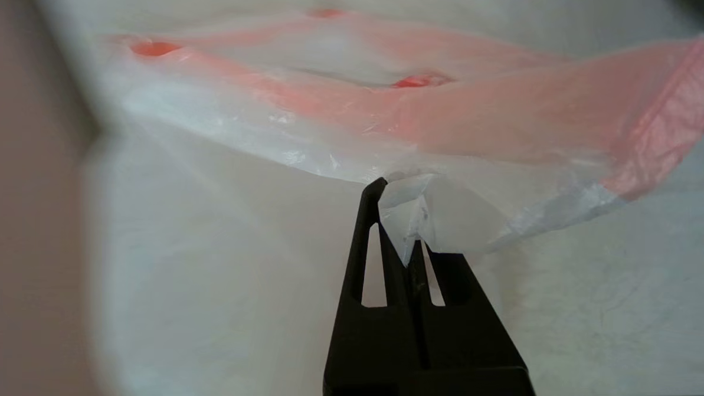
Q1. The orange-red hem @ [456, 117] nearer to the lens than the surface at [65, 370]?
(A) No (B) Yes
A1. B

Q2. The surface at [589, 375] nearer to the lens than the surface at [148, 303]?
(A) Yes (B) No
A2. A

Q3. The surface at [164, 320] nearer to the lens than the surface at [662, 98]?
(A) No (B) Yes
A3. A

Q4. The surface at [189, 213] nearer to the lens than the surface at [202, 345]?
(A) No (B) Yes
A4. B

